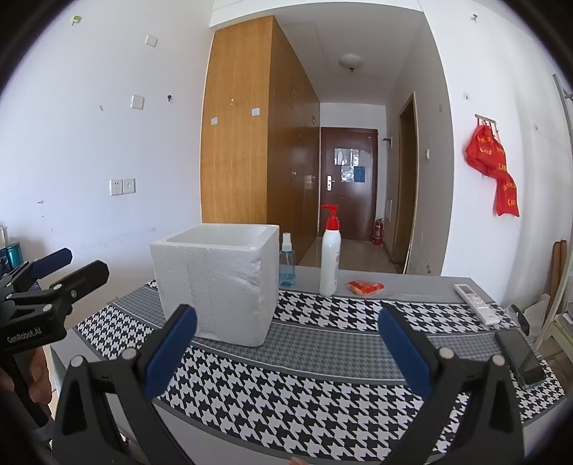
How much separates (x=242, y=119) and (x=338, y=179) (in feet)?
8.583

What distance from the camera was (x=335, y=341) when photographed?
32.8 cm

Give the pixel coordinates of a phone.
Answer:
[521,358]

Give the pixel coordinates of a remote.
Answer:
[476, 304]

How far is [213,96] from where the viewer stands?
1418 millimetres

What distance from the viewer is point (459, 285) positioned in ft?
1.450

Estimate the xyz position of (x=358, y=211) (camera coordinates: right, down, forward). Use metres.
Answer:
(1.269, -0.577, 3.751)

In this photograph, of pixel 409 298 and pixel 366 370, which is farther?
pixel 409 298

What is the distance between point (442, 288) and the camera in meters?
0.475

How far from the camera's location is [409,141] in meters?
2.241

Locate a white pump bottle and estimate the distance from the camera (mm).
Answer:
[330,264], 455 mm

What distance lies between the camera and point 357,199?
3.708 m

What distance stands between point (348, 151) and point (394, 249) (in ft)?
6.314

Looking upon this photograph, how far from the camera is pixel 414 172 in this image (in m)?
2.326

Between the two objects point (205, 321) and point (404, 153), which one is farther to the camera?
point (404, 153)

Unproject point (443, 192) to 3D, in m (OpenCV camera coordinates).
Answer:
(1.086, -0.357, 1.213)

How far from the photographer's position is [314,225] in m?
3.651

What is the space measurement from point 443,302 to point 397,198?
8.537ft

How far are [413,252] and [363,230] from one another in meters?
1.975

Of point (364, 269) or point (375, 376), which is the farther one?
point (364, 269)

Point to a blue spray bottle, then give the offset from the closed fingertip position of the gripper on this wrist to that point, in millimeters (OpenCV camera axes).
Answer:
[288,261], offset (1, 5, 385)
